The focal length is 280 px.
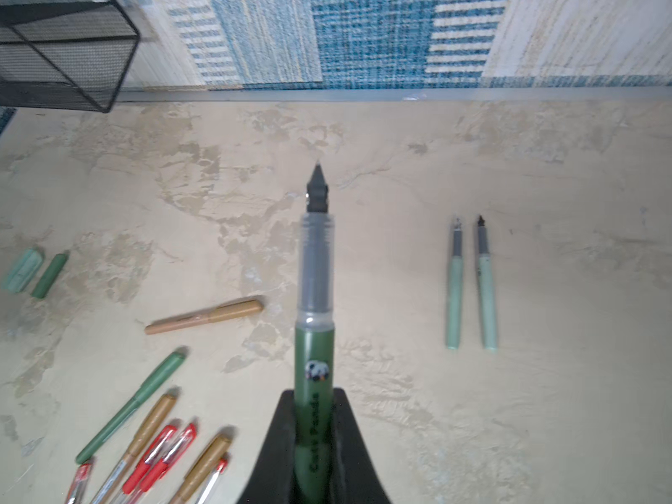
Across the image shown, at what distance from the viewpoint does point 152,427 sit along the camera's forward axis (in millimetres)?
265

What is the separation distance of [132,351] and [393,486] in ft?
0.963

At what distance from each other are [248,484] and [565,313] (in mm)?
305

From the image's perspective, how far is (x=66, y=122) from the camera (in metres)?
0.456

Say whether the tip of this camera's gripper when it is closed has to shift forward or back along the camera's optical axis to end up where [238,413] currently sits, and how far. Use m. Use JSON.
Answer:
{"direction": "forward", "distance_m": 0.177}

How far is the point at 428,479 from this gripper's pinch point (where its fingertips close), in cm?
20.9

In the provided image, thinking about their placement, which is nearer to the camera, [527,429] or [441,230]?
[527,429]

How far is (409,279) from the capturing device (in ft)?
0.970

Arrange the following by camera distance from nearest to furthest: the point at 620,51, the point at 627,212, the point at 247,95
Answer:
the point at 627,212
the point at 620,51
the point at 247,95

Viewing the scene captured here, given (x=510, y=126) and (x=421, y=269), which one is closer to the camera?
(x=421, y=269)

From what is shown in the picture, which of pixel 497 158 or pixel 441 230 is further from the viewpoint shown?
pixel 497 158

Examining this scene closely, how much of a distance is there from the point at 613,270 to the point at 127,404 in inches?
18.97

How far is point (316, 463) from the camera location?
3.05 inches

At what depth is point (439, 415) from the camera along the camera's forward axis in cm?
25.4

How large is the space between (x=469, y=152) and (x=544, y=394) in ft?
0.765

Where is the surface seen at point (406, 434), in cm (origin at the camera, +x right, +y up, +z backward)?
(5.9, -14.7, -25.3)

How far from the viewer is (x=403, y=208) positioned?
1.057 ft

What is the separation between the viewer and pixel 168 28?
1.231ft

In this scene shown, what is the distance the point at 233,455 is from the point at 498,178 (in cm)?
37.4

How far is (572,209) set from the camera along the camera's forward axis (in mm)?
301

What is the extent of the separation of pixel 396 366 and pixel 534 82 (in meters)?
0.356

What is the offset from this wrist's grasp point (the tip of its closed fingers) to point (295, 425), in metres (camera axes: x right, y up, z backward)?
(-0.002, 0.005, 0.017)

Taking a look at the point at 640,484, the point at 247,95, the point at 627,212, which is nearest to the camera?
the point at 640,484

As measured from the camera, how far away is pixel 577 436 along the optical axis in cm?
24.1

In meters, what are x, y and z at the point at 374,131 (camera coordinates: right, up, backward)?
(0.046, 0.142, -0.362)

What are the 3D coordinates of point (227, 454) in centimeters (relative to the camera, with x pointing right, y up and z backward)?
(-10.3, -17.7, -26.0)

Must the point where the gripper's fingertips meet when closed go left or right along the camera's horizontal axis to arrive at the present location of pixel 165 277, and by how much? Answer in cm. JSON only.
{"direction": "left", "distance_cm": 19.9}
